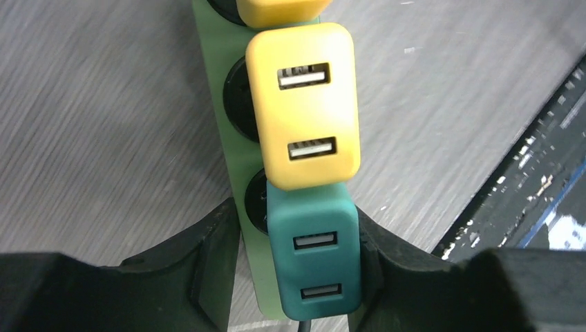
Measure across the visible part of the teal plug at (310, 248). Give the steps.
True span: about 2.5 cm
Opposite edges: (272, 252), (360, 244)
Span in the image = sqrt((360 - 272)^2 + (252 - 244)^2) = 88 px
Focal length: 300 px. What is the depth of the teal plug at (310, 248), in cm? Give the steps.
Depth = focal length * true span / span in the image = 300 * 2.5 / 88 = 8.5 cm
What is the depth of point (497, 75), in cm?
18.1
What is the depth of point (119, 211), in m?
0.142
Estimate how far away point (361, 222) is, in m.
0.105
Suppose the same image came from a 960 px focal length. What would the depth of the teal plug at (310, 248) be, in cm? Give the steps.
Depth = focal length * true span / span in the image = 960 * 2.5 / 88 = 27.3 cm
